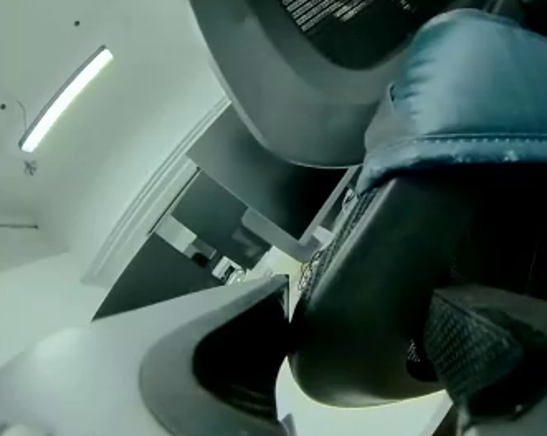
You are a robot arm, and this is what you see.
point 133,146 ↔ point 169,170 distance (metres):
0.57
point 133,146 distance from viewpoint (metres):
3.04
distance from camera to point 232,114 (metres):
0.51
